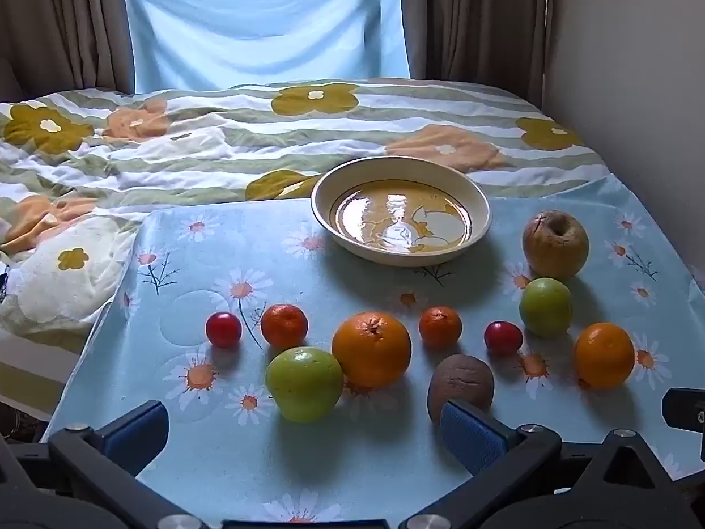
Operator: In terms of width, is the orange at x=372, y=346 smaller than 3 cm? Answer yes or no.
Robot: no
Operator: Could you check if the orange at x=372, y=346 is to the left or right of the blue daisy cloth at x=230, y=461 in this image?
Robot: right
Operator: which direction does the blue daisy cloth at x=230, y=461 need to be dragged to reach the cream bowl at x=390, y=233, right or left?
Robot: right
Operator: In comparison to the orange at x=372, y=346, how is the cream bowl at x=390, y=233 placed relative to the camera: farther or closer?
Robot: farther
Operator: Hey, can you tell me whether the blue daisy cloth at x=230, y=461 is closer to the camera or farther from it than the cream bowl at x=390, y=233?
Robot: closer
Operator: For reaching the cream bowl at x=390, y=233, does the blue daisy cloth at x=230, y=461 go up or down in the picture?
Robot: up
